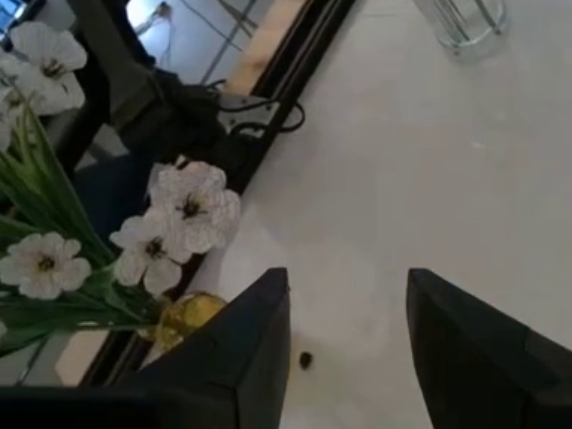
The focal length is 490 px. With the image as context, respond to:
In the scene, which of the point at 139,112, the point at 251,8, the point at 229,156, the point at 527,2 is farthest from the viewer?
the point at 251,8

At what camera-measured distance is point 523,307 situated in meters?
0.315

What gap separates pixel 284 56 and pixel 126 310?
414 mm

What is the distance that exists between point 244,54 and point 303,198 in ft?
1.023

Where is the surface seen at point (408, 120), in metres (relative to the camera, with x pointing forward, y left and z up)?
(0.453, -0.116, 0.089)

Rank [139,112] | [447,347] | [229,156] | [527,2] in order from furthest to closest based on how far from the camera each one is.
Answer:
[229,156]
[139,112]
[527,2]
[447,347]

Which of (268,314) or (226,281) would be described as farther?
(226,281)

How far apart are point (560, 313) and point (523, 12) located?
27.1 cm

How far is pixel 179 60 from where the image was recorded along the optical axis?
2.967 m

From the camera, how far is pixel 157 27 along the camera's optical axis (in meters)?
3.477

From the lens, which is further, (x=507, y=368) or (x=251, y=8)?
(x=251, y=8)

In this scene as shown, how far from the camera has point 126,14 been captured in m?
0.520

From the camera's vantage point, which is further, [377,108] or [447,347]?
[377,108]

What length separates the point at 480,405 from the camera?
0.071 metres

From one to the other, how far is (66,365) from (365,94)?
0.514m

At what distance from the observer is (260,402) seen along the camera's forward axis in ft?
0.238

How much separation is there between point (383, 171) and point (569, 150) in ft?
0.516

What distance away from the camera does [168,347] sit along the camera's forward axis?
369 millimetres

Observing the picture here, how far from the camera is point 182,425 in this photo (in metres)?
0.040

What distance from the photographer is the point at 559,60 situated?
0.374m

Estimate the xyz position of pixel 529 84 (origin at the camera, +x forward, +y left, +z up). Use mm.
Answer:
(383, -197, 105)

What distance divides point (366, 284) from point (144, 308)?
0.178 metres

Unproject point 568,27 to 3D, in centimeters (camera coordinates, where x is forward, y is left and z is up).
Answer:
(38.1, -23.0, 15.2)
